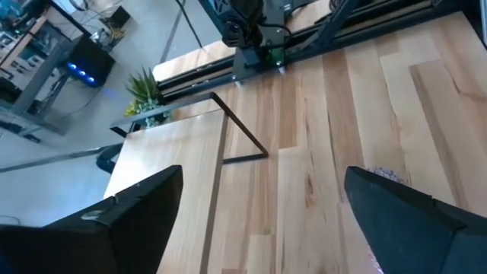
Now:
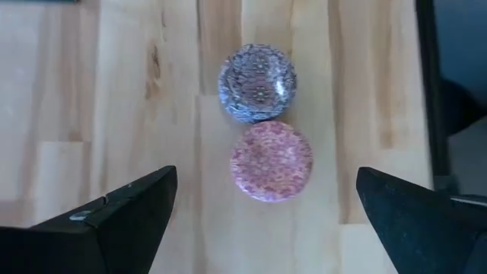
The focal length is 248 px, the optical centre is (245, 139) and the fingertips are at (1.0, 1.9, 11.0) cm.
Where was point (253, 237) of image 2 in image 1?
out of view
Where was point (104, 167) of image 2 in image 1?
[283, 250]
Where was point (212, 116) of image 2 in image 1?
[348, 215]
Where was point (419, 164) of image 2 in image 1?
out of view
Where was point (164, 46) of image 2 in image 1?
[314, 174]
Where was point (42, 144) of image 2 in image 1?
[250, 236]
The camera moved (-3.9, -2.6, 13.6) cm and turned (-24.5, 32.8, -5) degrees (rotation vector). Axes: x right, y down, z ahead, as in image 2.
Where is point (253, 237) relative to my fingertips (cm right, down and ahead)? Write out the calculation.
Match in image 1: out of view, so can't triangulate
Depth by eye: about 21.8 cm
Right of the camera = (x - centre x) * depth / focal length = (253 - 245) * 21.8 / 248 = 0.7 cm
Down from the camera = (y - centre y) * depth / focal length = (237 - 139) * 21.8 / 248 = 8.6 cm
From the fingertips = (right, down, depth) - fingertips = (0.7, 8.6, 21.8) - (1.0, 1.9, 11.0) = (-0.3, 6.7, 10.8) cm
Between the fingers? no
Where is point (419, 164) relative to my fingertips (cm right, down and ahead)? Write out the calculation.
Match in image 1: out of view, so can't triangulate
Depth by eye: about 23.7 cm
Right of the camera: about 16.9 cm
Down from the camera: about 2.4 cm
From the fingertips = (right, down, depth) - fingertips = (16.9, 2.4, 23.7) - (1.0, 1.9, 11.0) = (15.9, 0.5, 12.7) cm
Between the fingers? no
